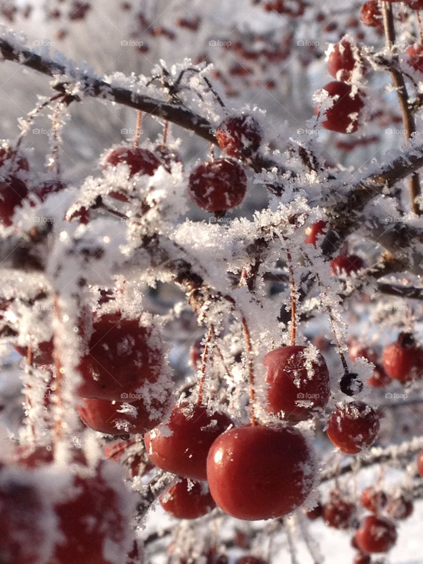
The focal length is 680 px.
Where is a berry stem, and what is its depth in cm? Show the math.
Pixel: (250, 371)
Endpoints: (243, 316), (255, 425)
Apparent span = sqrt((255 - 243)^2 + (425 - 316)^2) = 110 px
Actual span ≈ 1.6 cm
Depth = focal length * actual span / apparent span = 680 * 1.6 / 110 = 9.9 cm
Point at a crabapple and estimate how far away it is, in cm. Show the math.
Pixel: (260, 471)
Endpoints: (207, 479), (314, 464)
Apparent span = sqrt((314 - 207)^2 + (479 - 464)^2) = 108 px
Actual span ≈ 1.5 cm
Depth = focal length * actual span / apparent span = 680 * 1.5 / 108 = 9.4 cm
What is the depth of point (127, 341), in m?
0.090
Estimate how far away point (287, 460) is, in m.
0.090
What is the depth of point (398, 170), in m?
0.122
